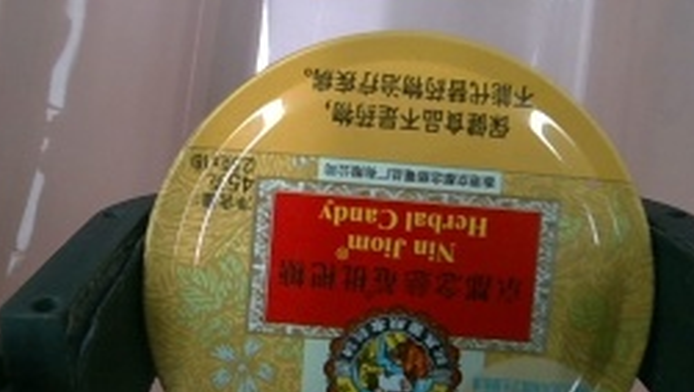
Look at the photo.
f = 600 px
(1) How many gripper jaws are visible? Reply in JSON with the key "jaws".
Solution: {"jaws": 2}
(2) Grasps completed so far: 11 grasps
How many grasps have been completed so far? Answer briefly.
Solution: 11 grasps
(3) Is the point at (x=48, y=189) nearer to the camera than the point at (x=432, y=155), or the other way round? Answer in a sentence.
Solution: The point at (x=432, y=155) and the point at (x=48, y=189) differ in depth, and the closer of them is the point at (x=432, y=155).
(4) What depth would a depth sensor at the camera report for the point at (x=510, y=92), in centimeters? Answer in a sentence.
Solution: The point at (x=510, y=92) sits 7.6 centimetres from the camera.
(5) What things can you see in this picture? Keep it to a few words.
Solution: A round tin and two dark gripper jaws
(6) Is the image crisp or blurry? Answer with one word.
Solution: Blurry
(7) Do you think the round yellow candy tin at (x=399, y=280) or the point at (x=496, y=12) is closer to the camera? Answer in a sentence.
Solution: In the depth comparison of the round yellow candy tin at (x=399, y=280) and the point at (x=496, y=12), the closer one is the round yellow candy tin at (x=399, y=280).
